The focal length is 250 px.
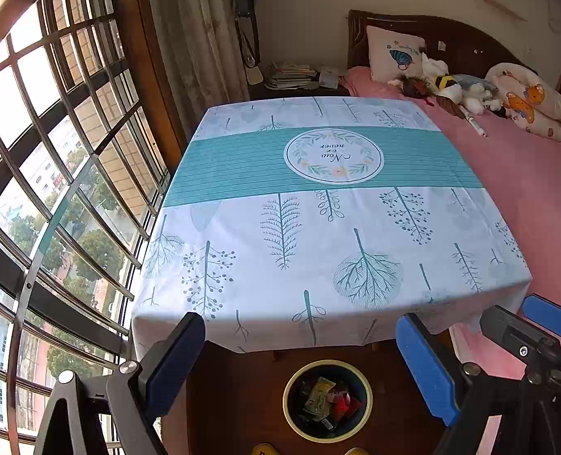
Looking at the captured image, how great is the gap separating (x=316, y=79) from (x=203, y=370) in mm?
1481

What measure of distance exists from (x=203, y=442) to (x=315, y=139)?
3.427 ft

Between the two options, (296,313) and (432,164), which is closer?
(296,313)

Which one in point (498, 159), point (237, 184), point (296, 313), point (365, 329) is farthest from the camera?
point (498, 159)

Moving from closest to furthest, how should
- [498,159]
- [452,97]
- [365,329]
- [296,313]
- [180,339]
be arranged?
1. [180,339]
2. [296,313]
3. [365,329]
4. [498,159]
5. [452,97]

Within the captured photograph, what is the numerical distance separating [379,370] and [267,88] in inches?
55.07

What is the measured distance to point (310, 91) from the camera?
1.18 m

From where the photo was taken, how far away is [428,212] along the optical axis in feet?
1.23

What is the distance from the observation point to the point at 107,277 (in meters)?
0.58

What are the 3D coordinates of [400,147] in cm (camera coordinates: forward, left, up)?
(49.8, -26.3, 18.4)

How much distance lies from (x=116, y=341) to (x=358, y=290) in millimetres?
680

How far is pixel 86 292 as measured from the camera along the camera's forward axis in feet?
1.60

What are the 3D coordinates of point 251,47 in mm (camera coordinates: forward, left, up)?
(1071, 166, 949)

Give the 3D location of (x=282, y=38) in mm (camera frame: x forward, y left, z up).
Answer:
(1221, 13, 1161)

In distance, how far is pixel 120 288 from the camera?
0.62 metres

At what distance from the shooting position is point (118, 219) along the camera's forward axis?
67.8cm

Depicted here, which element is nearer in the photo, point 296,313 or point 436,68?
point 296,313

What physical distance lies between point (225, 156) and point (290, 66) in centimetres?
104.0

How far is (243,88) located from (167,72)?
42.0 centimetres

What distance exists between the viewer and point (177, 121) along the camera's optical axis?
909 millimetres

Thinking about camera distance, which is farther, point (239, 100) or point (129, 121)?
point (239, 100)

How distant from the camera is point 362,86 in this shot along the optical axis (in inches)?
44.10

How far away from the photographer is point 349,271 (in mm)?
324
